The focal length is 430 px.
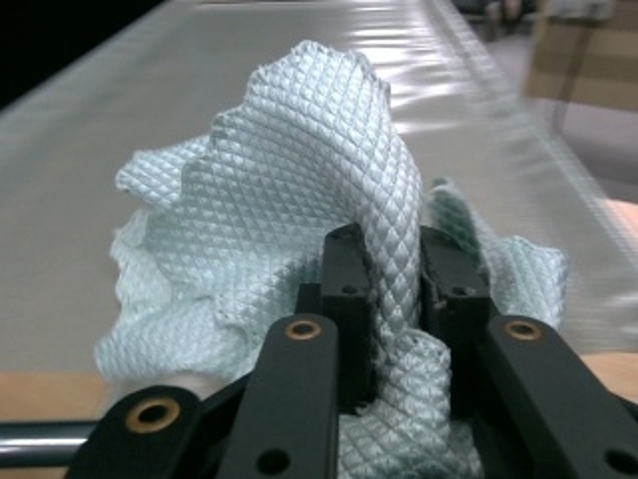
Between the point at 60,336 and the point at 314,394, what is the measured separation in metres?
0.386

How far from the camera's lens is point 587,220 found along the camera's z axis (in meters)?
0.436

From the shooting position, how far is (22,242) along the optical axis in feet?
1.562

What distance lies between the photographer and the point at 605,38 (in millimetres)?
1242

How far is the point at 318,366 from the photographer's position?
0.063m

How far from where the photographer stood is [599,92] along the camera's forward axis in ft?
4.356

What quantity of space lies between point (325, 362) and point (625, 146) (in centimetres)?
225.6

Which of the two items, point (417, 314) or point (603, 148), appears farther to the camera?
point (603, 148)

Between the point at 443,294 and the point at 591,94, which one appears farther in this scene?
the point at 591,94

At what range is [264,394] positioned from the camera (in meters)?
0.058

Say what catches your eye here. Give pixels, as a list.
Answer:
- cloth [280,200]

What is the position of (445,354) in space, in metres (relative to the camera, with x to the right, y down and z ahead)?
(0.022, 0.020, 0.075)

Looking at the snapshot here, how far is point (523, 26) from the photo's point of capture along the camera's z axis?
3144 millimetres

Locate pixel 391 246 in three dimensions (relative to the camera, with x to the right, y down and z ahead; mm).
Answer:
(15, 1, 86)

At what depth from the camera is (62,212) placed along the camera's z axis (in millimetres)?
514

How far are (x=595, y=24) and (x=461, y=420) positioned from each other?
1.565 meters

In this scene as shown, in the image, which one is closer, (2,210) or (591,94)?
(2,210)

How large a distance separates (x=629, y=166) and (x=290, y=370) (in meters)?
2.106
